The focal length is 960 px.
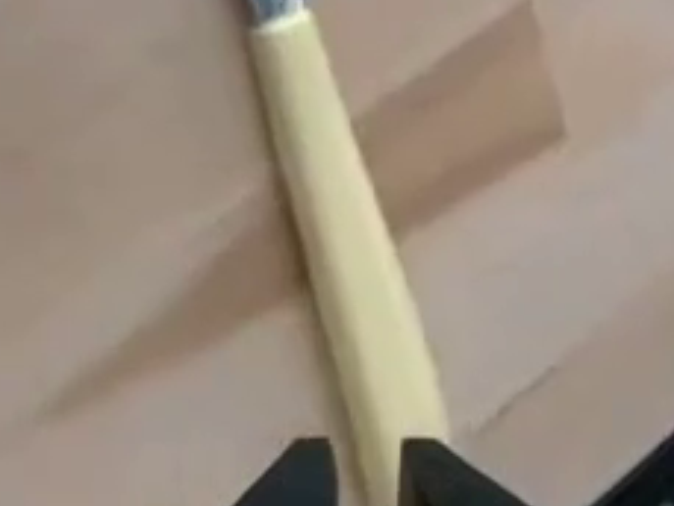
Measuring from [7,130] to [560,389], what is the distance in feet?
0.468

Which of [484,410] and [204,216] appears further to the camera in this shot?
[484,410]

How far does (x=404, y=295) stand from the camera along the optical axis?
179 mm

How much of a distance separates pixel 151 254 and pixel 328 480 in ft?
0.249

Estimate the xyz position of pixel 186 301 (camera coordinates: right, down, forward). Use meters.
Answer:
(-0.026, 0.009, 0.165)

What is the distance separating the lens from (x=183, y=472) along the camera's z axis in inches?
6.93

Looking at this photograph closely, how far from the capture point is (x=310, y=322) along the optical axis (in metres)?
0.180

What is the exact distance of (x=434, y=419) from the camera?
19.2cm

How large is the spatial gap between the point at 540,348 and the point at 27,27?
0.435ft

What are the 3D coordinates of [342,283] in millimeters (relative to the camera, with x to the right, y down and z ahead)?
(1, 6, 172)

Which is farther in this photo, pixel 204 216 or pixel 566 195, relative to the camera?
pixel 566 195

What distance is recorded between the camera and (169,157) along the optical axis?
0.154 meters

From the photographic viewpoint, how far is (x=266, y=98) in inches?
6.22

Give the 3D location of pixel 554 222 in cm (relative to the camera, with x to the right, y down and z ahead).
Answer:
(4.6, -0.6, 20.7)

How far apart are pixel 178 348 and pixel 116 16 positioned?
5.7cm

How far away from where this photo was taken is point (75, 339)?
0.511 feet

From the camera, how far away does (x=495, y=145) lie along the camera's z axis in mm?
191

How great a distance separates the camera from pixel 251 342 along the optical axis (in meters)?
0.174

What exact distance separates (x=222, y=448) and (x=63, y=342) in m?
0.040
